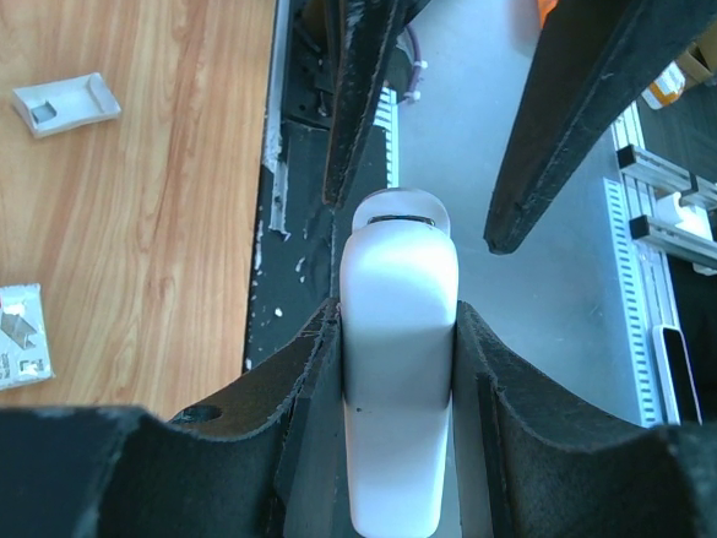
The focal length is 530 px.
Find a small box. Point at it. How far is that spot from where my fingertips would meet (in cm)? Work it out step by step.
Where the fingertips would meet: at (399, 311), depth ≈ 14.9 cm
Small box: at (6, 305), depth ≈ 28.7 cm
Forward = object depth - fingertip depth = 28.7 - 14.9 = 13.8 cm
Right of the fingertips ≈ -21.6 cm
Down from the fingertips ≈ 1.4 cm
Distance = √(forward² + right² + down²) = √(13.8² + (-21.6)² + 1.4²) = 25.7 cm
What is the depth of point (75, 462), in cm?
3.2
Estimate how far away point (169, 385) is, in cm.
34.1
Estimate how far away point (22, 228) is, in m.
0.32
